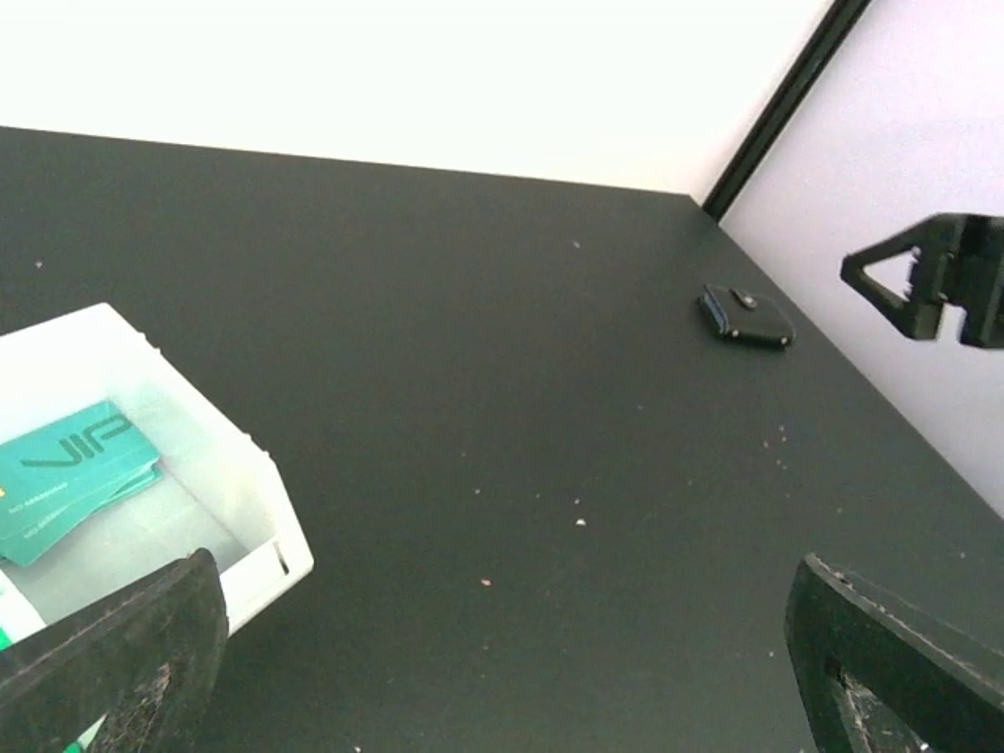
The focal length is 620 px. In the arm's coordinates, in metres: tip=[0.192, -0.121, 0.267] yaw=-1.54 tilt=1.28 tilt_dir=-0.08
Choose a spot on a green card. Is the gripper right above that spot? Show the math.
Green card: at (71, 471)
Where the gripper would land: below the image
Offset right in the image ~ -0.165 m
Offset up in the image ~ 0.158 m
Image right, in the arm's axes = (cos(yaw), sin(yaw)) = (cos(-1.54), sin(-1.54)) = (0.031, -1.000)
Image up, in the arm's axes = (-sin(yaw), cos(yaw)) = (1.000, 0.031)
Move = offset right * image right + offset up * image up = -0.165 * (0.031, -1.000) + 0.158 * (1.000, 0.031) = (0.153, 0.170) m
Goal = tip + move = (0.192, -0.121) + (0.153, 0.170) = (0.345, 0.049) m
Length of the move = sqrt(0.153**2 + 0.170**2) = 0.229 m
Lined up (within 0.02 m)? 0.229 >= 0.02, so no
